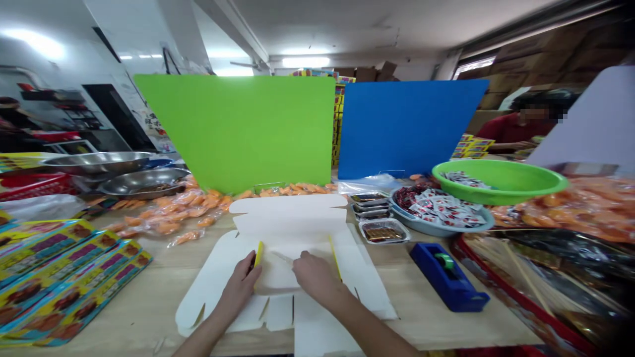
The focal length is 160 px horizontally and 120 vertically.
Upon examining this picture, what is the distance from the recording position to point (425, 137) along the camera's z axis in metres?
0.784

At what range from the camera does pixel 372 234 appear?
0.469 metres

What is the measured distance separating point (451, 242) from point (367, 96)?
75.4 cm

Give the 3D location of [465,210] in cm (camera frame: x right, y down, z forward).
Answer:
(51.1, 14.0, 51.0)

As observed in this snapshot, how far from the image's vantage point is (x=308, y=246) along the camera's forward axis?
433 mm

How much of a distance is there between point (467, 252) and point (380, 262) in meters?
0.220

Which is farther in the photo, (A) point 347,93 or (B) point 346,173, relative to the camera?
(B) point 346,173

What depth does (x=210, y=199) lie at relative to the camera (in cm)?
66.9

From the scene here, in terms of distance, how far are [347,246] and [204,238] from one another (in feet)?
1.534

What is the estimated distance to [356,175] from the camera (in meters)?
0.913

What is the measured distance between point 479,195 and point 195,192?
1067mm

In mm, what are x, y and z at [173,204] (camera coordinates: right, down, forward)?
(-535, 136, 609)

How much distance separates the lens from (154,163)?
1050 mm

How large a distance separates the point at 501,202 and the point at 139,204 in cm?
145.8

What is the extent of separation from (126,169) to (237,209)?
1.037m

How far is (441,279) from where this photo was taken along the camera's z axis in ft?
1.125

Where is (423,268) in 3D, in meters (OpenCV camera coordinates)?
(0.285, 0.299, 0.389)

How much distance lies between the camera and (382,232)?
46.9 centimetres

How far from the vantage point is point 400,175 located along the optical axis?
932 mm
